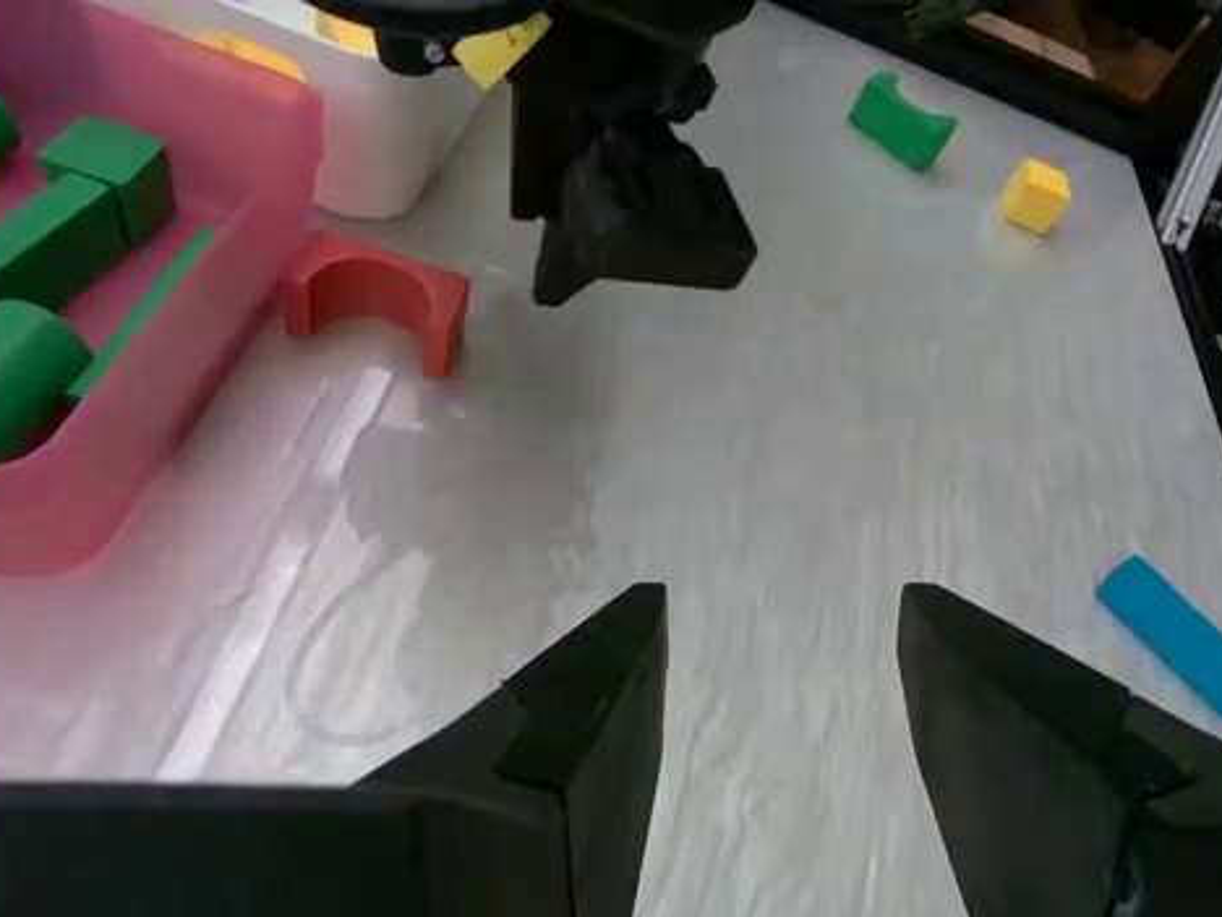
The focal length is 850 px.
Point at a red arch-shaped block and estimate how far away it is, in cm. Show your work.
Position in the image: (372, 288)
Edge pixels: (282, 274), (459, 327)
Apparent size = sqrt((459 - 282)^2 + (327 - 274)^2) = 185 px
True size ≈ 6.5 cm
Depth = focal length * true size / apparent size = 850 * 6.5 / 185 = 29.9 cm
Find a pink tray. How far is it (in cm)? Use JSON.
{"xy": [19, 497], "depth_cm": 20.2}
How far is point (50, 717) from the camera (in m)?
0.23
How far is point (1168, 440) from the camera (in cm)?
46.3
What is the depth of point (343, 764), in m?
0.24
